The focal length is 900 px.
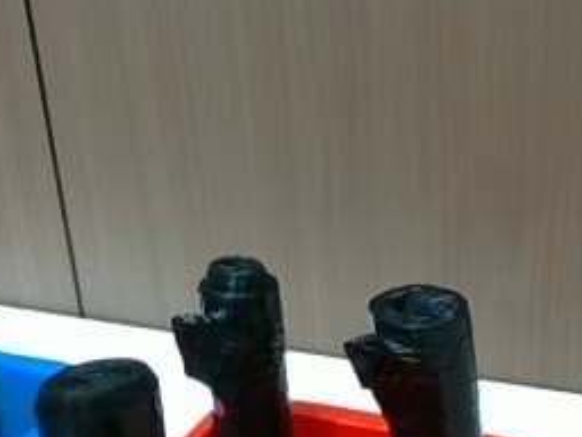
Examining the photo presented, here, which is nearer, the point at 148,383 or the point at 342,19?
the point at 148,383

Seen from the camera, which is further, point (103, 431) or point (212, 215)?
point (212, 215)

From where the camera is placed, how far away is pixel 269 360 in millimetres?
447

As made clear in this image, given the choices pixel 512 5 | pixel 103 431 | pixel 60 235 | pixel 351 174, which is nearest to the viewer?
pixel 103 431

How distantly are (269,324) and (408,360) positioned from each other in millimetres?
87

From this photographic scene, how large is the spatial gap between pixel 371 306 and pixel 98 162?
0.385m

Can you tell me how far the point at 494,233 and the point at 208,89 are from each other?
0.231 m

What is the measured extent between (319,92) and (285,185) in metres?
0.077

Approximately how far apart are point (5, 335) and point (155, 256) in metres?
0.146

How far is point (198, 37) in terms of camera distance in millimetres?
655

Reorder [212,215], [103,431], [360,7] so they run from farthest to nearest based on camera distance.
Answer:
[212,215], [360,7], [103,431]

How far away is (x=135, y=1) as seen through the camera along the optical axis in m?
0.668

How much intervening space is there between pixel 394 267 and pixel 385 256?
1.1 cm

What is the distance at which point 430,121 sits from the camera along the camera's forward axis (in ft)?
1.962

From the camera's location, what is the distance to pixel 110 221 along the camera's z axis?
0.745 meters

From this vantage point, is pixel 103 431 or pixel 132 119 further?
pixel 132 119

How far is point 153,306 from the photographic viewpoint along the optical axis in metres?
0.755

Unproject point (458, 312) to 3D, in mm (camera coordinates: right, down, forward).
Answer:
(72, 41, 380)

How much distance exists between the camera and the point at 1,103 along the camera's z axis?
2.464ft

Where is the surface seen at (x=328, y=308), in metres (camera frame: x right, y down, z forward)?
(0.030, 0.068, 0.683)

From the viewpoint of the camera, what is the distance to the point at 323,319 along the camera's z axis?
2.259ft

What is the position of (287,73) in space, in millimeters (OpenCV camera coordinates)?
(-1, -100, 634)

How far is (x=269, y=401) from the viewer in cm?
45.3
